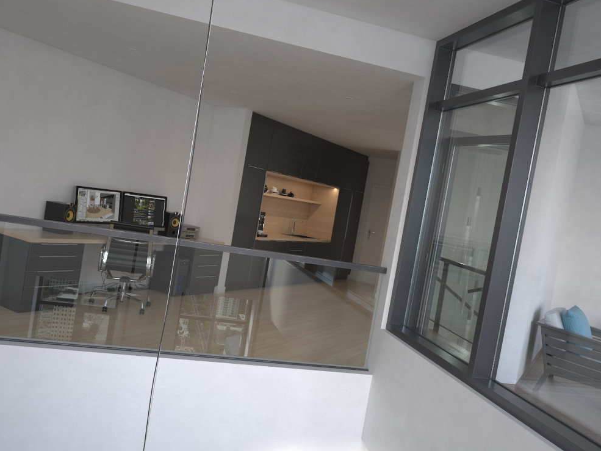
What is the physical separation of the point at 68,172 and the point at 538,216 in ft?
16.5

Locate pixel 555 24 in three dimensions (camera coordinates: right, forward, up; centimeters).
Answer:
(151, 320, 119)

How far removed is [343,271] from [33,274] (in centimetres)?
236

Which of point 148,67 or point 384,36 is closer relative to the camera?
point 384,36

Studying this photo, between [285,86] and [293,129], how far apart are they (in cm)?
324

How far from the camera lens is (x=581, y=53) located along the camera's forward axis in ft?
9.76

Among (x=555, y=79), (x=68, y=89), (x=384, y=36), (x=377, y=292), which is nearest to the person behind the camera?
(x=555, y=79)

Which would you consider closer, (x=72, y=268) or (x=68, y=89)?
(x=72, y=268)

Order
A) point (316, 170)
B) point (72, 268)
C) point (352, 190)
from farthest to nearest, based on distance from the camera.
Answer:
1. point (352, 190)
2. point (316, 170)
3. point (72, 268)

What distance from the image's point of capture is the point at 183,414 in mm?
4162

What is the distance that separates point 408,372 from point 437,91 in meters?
2.22

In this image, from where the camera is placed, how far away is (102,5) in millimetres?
3948

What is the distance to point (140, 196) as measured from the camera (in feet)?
22.8

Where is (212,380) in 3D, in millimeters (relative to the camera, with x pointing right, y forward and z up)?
(-681, 4196, -1202)

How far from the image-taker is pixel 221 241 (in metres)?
7.84

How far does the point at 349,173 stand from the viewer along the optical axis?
432 inches

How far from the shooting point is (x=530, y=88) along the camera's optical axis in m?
3.20

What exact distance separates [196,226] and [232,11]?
4535 mm

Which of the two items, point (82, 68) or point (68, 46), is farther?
point (82, 68)

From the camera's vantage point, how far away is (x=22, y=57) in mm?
5466

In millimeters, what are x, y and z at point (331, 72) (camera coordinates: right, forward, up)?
(270, 4782, 1353)

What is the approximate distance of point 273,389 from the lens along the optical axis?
4.32 meters

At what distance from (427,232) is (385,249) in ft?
1.49
